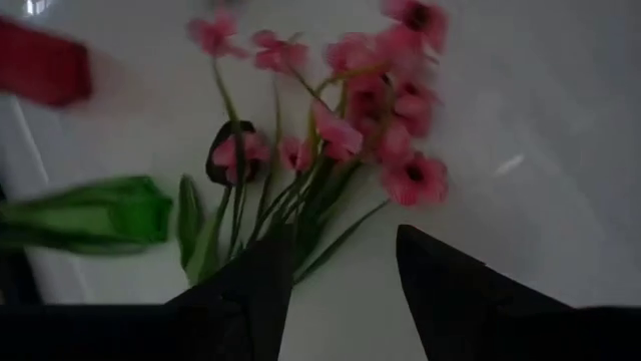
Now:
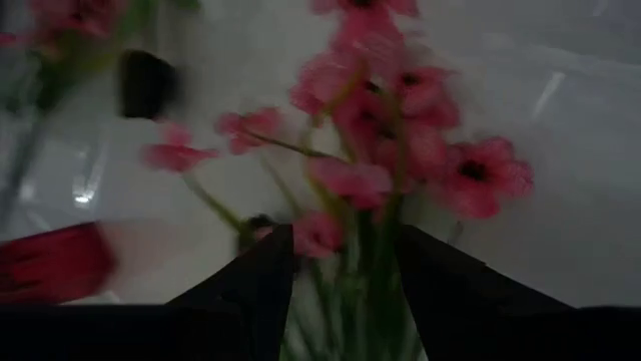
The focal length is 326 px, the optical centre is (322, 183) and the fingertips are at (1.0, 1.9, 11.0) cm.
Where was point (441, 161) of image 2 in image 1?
[398, 154]
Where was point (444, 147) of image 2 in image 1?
[405, 147]
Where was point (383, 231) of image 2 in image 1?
[336, 178]
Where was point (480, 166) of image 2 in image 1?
[419, 172]
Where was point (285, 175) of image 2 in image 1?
[284, 105]
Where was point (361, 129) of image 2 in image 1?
[359, 103]
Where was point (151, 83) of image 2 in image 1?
out of view
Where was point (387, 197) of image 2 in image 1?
[351, 156]
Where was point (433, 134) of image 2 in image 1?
[404, 134]
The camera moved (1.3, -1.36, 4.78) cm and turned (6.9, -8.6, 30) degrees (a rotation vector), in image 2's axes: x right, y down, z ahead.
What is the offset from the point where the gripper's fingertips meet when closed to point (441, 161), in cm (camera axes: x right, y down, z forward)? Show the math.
Same point in image 1: (398, 154)
Lens distortion: small
Without the rotation = (398, 154) rotated by (-6.9, 8.6, -30) degrees = (433, 143)
Shift in y = 143 - 161 = -18 px
Pixels from centre = 143 - 183 = -40 px
Depth = (focal length * move down - pixels from centre * move ahead) / shift = (326 * (-1.36) - (-40) * 4.78) / (-18) = (-443.36 - (-191.2)) / (-18) = -252.16 / (-18) = 14.0 cm
Right of the camera = (x - centre x) * depth / focal length = (441 - 322) * 14.0 / 326 = 5.1 cm
Down from the camera = (y - centre y) * depth / focal length = (161 - 183) * 14.0 / 326 = -0.9 cm
Offset = (right, down, depth) - fingertips = (5.1, -0.9, 14.0) - (1.0, 1.9, 11.0) = (4.1, -2.8, 3.0) cm
Is that point where the fingertips would close? no
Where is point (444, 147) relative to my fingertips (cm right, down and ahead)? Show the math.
Same point in image 1: (405, 147)
Lens distortion: small
Without the rotation = (405, 147) rotated by (-6.9, 8.6, -30) degrees = (435, 133)
Shift in y = 133 - 147 = -14 px
Pixels from centre = 133 - 183 = -50 px
Depth = (focal length * move down - pixels from centre * move ahead) / shift = (326 * (-1.36) - (-50) * 4.78) / (-14) = (-443.36 - (-239)) / (-14) = -204.36 / (-14) = 14.6 cm
Right of the camera = (x - centre x) * depth / focal length = (444 - 322) * 14.6 / 326 = 5.5 cm
Down from the camera = (y - centre y) * depth / focal length = (147 - 183) * 14.6 / 326 = -1.6 cm
Offset = (right, down, depth) - fingertips = (5.5, -1.6, 14.6) - (1.0, 1.9, 11.0) = (4.5, -3.5, 3.6) cm
Is that point where the fingertips would close? no
